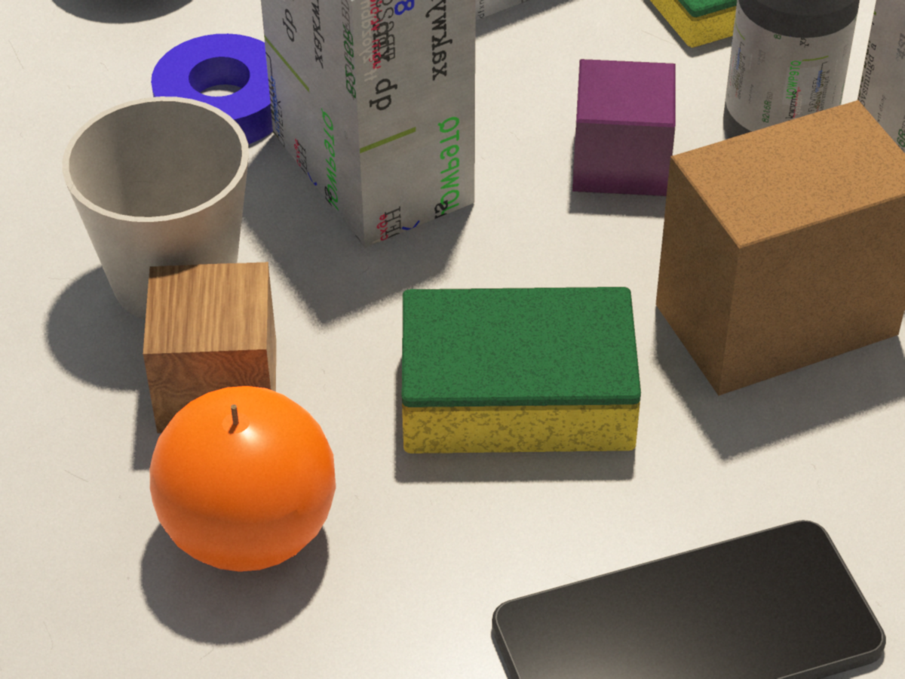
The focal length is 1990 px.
Prompt: How far is the box at column 784, row 246 from where the picture was taken?
Response: The camera sees the box at column 784, row 246 at a depth of 84.8 centimeters.

Prompt: Which one is more distant from the lens: the cube at column 624, row 127 or the phone at column 700, row 616?
Response: Of the cube at column 624, row 127 and the phone at column 700, row 616, the one farther from the camera is the cube.

Prompt: Where along the depth axis is pixel column 182, row 323, counting from the camera?
Response: The z-distance from the camera to pixel column 182, row 323 is 86.6 centimeters.

Prompt: Tell me how far into the scene pixel column 519, row 405 sits, measured from the camera.
Response: The camera depth at pixel column 519, row 405 is 85.9 centimeters.

Prompt: Which lies at the greater depth: pixel column 261, row 445 or pixel column 683, row 8?
Response: For pixel column 261, row 445 versus pixel column 683, row 8, the deeper object is pixel column 683, row 8.

Prompt: Quick sanity check: the block at column 207, row 333 more than 140 centimeters out from the camera?
Response: no

Prompt: How far does the camera sit from pixel column 223, row 594?
Response: Along the camera's viewing axis, pixel column 223, row 594 is 83.3 centimeters out.

Prompt: Tell me the distance from the viewpoint to pixel column 852, row 214.
Response: The range from the camera to pixel column 852, row 214 is 85.1 centimeters.

